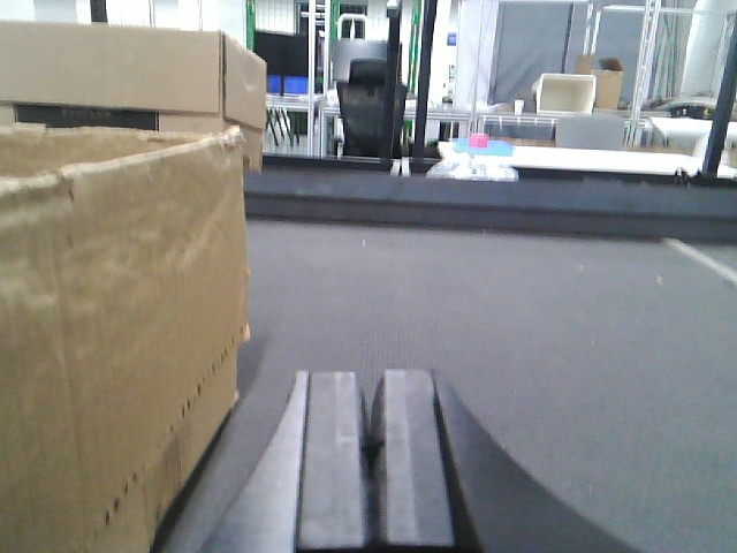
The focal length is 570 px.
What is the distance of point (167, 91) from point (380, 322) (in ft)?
2.017

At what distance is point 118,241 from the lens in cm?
21.5

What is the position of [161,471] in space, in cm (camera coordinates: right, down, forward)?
(-9.9, 10.3, 27.6)

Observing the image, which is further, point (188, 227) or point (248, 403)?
point (248, 403)

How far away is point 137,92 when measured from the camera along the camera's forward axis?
965 millimetres

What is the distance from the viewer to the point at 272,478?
8.4 centimetres

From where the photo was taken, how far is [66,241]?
0.597 feet

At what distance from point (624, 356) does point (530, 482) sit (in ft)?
1.661

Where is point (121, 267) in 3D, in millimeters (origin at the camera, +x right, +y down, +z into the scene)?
(-94, 4, 218)

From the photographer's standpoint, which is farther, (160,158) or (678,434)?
(678,434)

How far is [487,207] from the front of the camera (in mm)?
980

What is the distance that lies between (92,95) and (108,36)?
0.331 ft

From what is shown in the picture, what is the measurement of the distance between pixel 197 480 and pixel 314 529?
0.303m

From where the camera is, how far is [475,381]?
482 millimetres

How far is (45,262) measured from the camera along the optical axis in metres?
0.172

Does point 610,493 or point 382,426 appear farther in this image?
point 610,493

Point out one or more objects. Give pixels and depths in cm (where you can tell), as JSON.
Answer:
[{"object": "black chair", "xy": [371, 104]}, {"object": "tan box", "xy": [116, 324], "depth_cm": 21.5}]

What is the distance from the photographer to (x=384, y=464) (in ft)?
0.286
